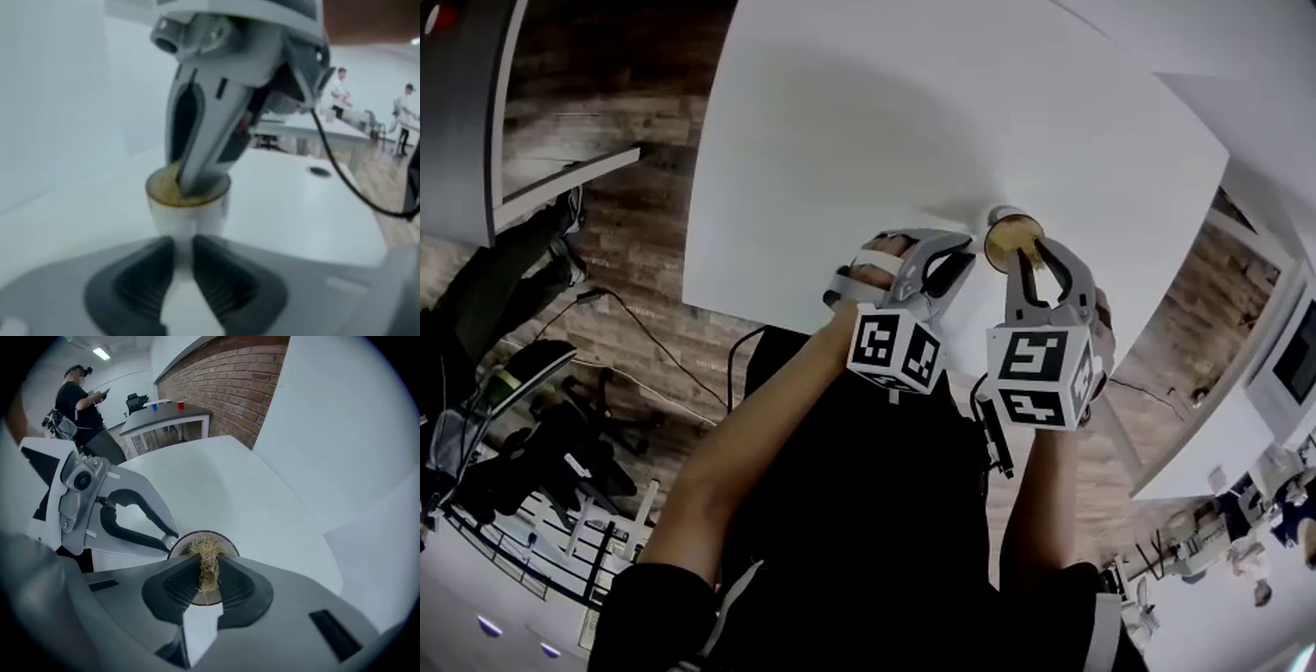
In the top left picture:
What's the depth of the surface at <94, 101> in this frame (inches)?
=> approx. 11.7 in
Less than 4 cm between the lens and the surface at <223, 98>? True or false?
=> false
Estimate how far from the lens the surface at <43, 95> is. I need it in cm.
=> approx. 18.8 cm
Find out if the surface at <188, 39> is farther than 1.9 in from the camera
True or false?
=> true
